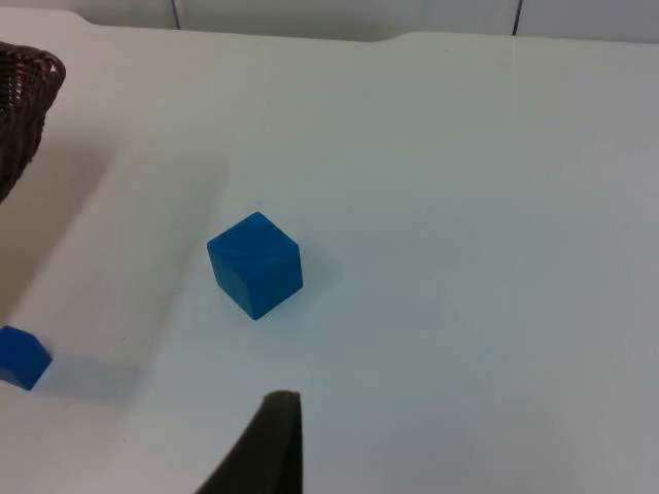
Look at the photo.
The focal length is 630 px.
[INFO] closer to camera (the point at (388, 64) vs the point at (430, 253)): point at (430, 253)
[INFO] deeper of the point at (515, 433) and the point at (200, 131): point at (200, 131)
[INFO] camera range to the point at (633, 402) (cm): 41.8
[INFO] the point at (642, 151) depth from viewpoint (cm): 58.0
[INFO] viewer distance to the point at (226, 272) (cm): 45.1
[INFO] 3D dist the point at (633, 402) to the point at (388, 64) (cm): 42.5
